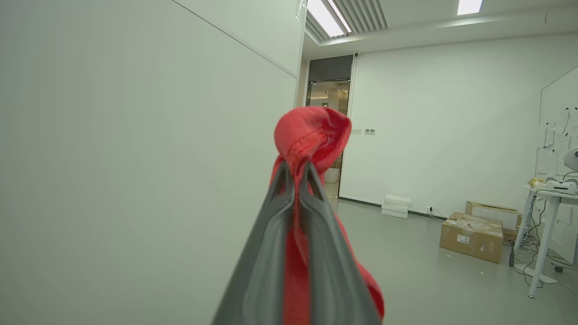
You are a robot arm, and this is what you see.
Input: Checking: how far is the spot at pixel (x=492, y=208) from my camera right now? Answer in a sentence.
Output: The depth is 3.11 m.
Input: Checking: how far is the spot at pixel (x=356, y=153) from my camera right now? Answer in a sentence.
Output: The depth is 4.25 m.
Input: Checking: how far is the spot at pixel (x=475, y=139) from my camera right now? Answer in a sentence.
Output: The depth is 3.30 m.
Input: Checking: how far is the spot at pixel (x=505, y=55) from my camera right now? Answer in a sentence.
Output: The depth is 3.07 m.
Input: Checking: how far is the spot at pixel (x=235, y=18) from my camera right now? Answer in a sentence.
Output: The depth is 0.79 m.
